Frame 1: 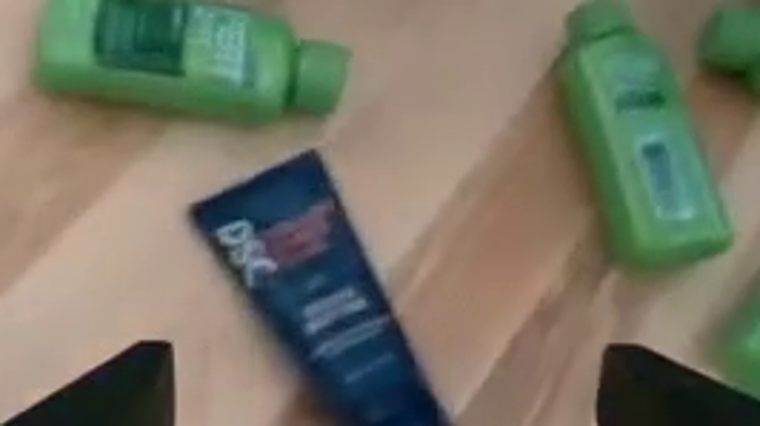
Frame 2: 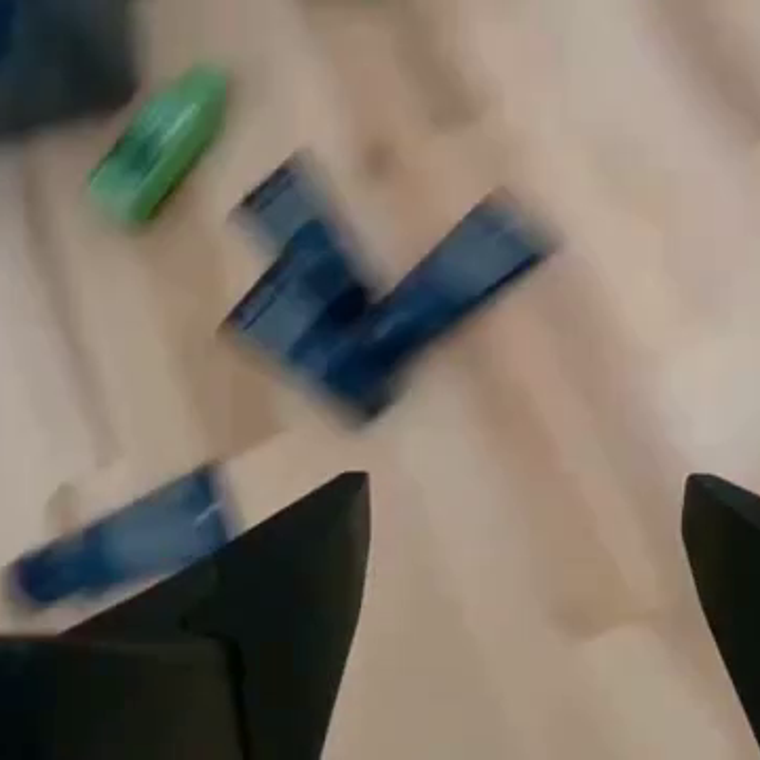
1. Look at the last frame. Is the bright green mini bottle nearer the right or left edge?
left
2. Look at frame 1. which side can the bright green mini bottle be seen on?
left
